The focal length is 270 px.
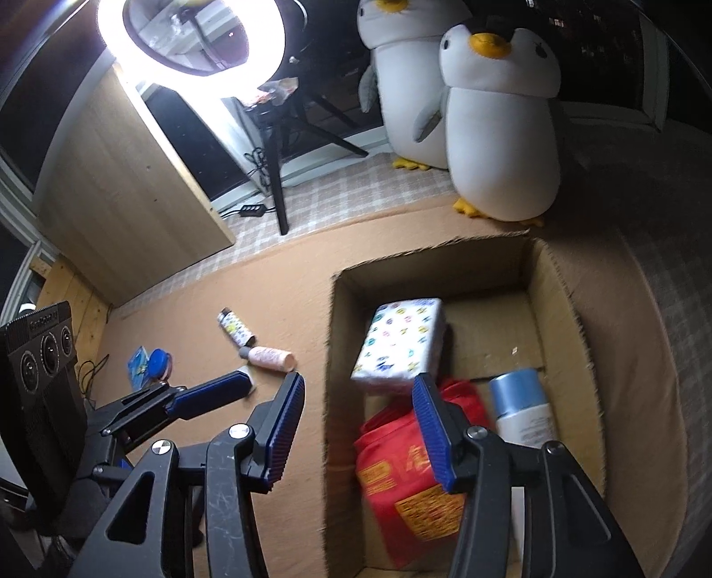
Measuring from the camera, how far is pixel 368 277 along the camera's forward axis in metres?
0.226

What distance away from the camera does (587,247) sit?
0.205 metres

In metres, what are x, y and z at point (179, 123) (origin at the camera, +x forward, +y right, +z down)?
(0.337, -0.327, -0.339)

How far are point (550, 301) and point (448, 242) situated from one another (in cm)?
9.0

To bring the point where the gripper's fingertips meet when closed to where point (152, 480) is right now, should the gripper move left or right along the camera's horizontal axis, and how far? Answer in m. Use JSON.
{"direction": "left", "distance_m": 0.058}

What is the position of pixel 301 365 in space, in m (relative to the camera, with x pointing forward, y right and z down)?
(0.271, -0.056, 0.058)

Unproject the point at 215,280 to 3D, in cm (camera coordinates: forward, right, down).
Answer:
(40.3, -23.2, -4.5)

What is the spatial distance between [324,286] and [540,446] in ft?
0.855

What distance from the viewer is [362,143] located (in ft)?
1.356

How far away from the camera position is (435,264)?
21.0cm

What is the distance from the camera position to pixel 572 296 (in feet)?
0.637

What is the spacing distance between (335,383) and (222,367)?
7.87 inches

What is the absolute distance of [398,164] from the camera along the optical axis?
362 mm

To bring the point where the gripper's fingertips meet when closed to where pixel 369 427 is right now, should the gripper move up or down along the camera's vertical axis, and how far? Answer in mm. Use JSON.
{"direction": "down", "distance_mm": 51}

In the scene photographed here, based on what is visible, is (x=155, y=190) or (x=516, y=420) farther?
(x=155, y=190)

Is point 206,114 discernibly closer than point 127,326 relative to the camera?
Yes

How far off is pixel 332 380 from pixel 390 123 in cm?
32.6

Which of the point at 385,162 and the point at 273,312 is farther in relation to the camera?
the point at 385,162

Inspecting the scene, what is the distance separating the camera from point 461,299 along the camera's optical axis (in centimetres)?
23.2

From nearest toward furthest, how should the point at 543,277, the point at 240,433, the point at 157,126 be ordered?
the point at 240,433
the point at 543,277
the point at 157,126

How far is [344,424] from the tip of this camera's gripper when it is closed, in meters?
0.075

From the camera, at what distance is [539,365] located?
180 millimetres

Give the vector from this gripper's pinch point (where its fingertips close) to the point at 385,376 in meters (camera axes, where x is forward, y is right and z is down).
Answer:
(0.049, 0.017, 0.009)

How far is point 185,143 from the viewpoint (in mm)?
381

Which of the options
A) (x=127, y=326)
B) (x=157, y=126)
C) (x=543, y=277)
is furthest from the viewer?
(x=127, y=326)

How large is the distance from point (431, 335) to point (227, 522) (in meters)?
0.166

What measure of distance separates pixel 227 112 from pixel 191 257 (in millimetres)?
279
